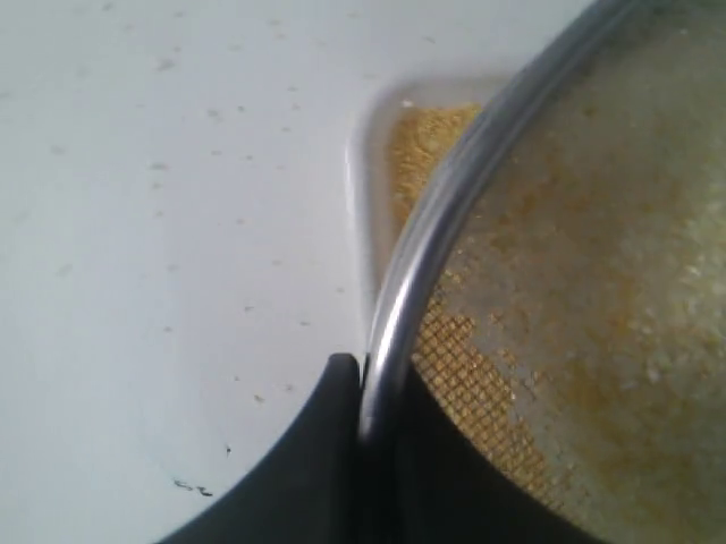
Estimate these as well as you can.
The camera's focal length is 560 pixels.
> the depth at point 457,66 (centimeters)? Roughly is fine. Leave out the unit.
20
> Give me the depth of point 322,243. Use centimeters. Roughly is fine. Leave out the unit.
20
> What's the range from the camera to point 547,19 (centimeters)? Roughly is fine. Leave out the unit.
21
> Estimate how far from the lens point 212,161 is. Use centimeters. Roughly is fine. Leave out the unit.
19
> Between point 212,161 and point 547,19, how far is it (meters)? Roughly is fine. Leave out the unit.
0.14
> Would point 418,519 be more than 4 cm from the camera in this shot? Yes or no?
Yes
